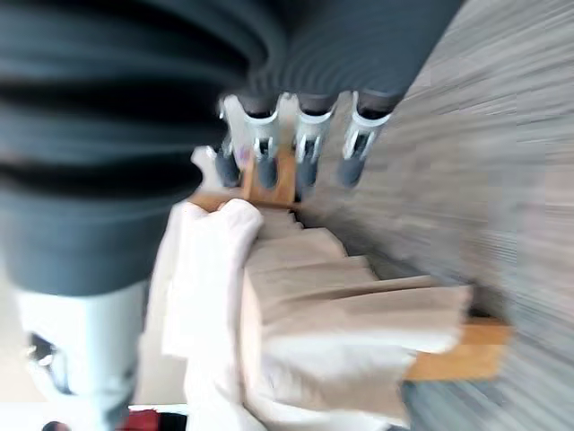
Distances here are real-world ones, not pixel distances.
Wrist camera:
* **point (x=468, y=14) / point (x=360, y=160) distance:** 39.6 inches
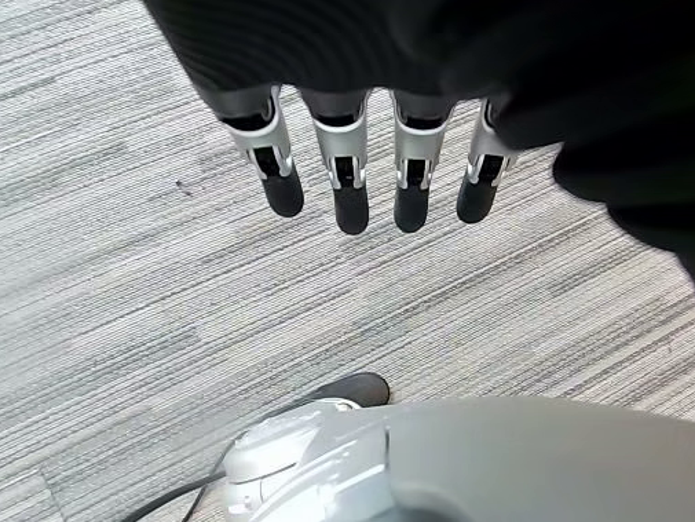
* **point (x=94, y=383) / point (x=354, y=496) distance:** 20.6 inches
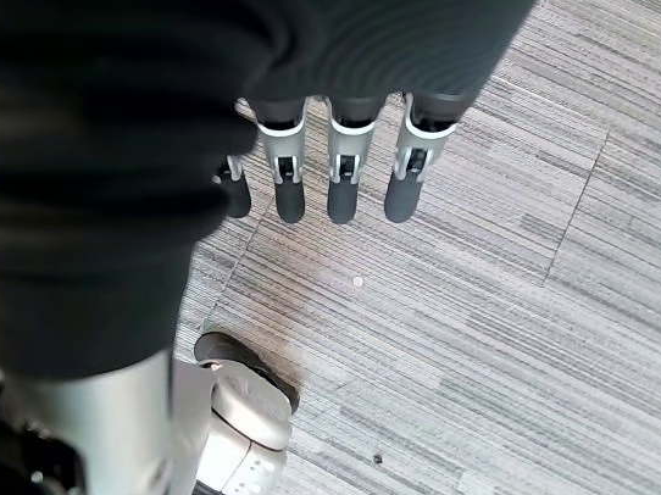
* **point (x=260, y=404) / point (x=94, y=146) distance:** 11.4 inches
